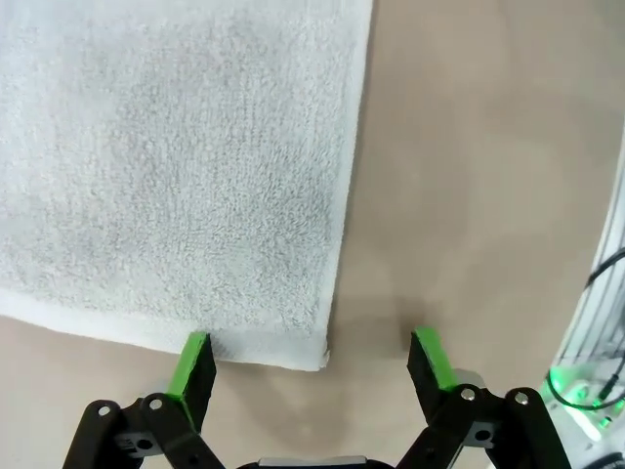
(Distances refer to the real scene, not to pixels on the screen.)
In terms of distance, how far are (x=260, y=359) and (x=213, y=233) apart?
0.060 meters

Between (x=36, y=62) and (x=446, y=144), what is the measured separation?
6.74 inches

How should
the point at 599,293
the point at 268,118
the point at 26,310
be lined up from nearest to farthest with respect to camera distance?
the point at 268,118 → the point at 26,310 → the point at 599,293

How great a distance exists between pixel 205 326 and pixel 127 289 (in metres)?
0.038

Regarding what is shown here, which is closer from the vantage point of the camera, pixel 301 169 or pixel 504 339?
pixel 301 169

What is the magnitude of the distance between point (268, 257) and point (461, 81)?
9.7cm

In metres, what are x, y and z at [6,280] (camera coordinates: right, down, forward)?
(-0.162, 0.021, 0.136)

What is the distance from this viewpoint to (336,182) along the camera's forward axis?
124 millimetres

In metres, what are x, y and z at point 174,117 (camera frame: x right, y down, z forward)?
(-0.049, -0.044, 0.115)

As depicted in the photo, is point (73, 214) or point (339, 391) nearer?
point (73, 214)

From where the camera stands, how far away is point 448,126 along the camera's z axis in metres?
0.117

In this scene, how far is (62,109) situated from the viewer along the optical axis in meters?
0.111

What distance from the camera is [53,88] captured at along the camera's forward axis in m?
0.107

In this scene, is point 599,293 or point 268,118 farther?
point 599,293

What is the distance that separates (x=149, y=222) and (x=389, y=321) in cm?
10.5

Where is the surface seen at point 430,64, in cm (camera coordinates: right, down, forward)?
(4.2, -6.2, 10.9)

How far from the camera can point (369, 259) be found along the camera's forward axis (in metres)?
0.134

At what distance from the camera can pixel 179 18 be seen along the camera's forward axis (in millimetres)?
102

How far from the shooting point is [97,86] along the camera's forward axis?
0.109 m

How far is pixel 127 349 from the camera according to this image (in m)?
0.148

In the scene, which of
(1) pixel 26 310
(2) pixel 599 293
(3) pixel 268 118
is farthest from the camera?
(2) pixel 599 293

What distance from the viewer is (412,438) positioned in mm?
170

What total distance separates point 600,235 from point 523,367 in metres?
0.078
